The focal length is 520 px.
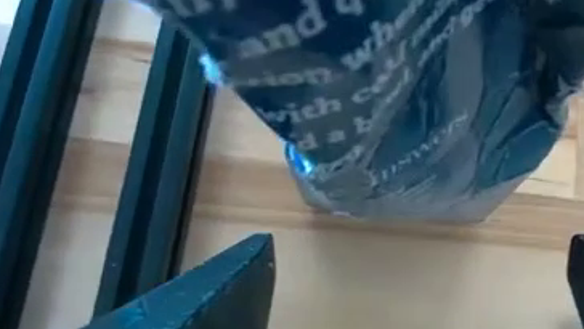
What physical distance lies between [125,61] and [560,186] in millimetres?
188

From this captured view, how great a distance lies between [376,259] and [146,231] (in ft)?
0.281

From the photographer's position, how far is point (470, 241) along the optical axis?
7.75 inches

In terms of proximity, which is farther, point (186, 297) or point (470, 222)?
point (470, 222)

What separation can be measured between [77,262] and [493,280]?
0.160 metres

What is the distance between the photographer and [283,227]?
0.208 metres

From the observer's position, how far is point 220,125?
22.0cm

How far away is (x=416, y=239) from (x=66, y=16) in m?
0.167

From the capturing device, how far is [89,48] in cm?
23.3

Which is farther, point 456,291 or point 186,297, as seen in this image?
point 456,291

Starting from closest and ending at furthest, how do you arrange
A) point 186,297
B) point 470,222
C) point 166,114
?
1. point 186,297
2. point 470,222
3. point 166,114

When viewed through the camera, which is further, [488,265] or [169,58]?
[169,58]

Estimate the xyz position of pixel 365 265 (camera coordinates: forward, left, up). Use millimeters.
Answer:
(200, -29, -39)

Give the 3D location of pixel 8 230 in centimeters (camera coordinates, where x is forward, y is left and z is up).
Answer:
(20.5, 10.0, -2.4)

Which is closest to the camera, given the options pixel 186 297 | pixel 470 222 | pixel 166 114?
pixel 186 297

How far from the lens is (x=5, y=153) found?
0.701ft

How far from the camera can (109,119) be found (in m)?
0.226

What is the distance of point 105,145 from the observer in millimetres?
223

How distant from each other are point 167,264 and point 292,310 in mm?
49

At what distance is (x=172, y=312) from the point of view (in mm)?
74

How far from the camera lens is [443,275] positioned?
0.195 meters

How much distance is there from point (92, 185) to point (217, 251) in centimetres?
5.7

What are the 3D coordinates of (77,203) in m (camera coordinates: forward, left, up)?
(0.219, 0.082, -0.015)
